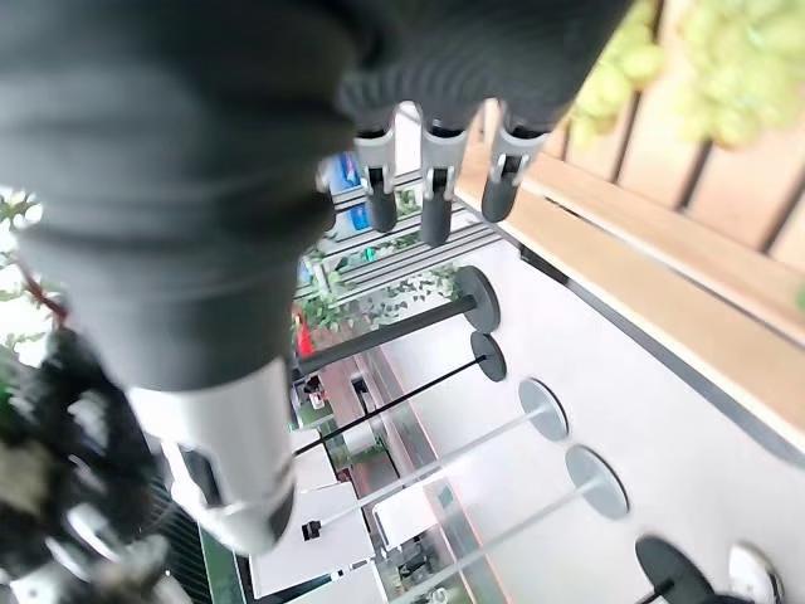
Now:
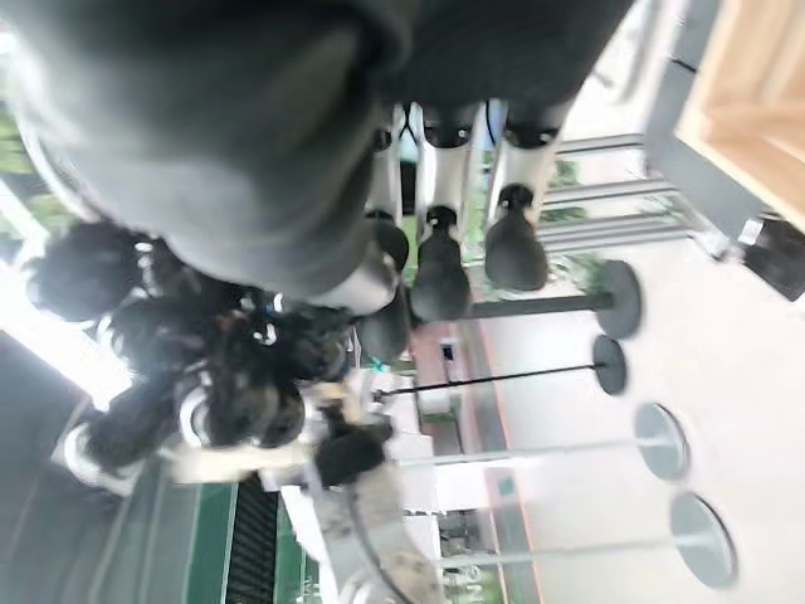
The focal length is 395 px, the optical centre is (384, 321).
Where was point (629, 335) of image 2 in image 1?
[495, 326]
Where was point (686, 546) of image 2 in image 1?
[587, 491]
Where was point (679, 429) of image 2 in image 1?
[553, 394]
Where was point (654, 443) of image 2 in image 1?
[540, 412]
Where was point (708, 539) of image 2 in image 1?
[601, 479]
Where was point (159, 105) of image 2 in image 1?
on the gripper
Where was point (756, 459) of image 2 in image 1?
[610, 401]
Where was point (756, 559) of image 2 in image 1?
[640, 484]
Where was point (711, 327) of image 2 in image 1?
[546, 304]
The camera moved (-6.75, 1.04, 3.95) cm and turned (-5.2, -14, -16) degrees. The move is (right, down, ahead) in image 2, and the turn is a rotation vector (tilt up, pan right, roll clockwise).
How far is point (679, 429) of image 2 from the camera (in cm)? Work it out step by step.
Same point in image 1: (553, 394)
Lens distortion: small
With the camera's turn undone = (553, 394) rotated by (5.2, 14, 16) degrees = (650, 429)
Shift in x = 650 - 679 = -29 px
Pixels from centre = 650 - 384 = 266 px
Depth = (focal length * move right - pixels from centre * move ahead) / shift = (395 * (-6.75) - 266 * 3.95) / (-29) = (-2666.25 - 1050.7) / (-29) = -3716.95 / (-29) = 128.2 cm
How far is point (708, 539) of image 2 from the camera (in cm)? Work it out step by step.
Same point in image 1: (601, 479)
Lens distortion: small
With the camera's turn undone = (601, 479) rotated by (5.2, 14, 16) degrees = (676, 535)
Shift in x = 676 - 708 = -32 px
Pixels from centre = 676 - 384 = 292 px
Depth = (focal length * move right - pixels from centre * move ahead) / shift = (395 * (-6.75) - 292 * 3.95) / (-32) = (-2666.25 - 1153.4) / (-32) = -3819.65 / (-32) = 119.4 cm
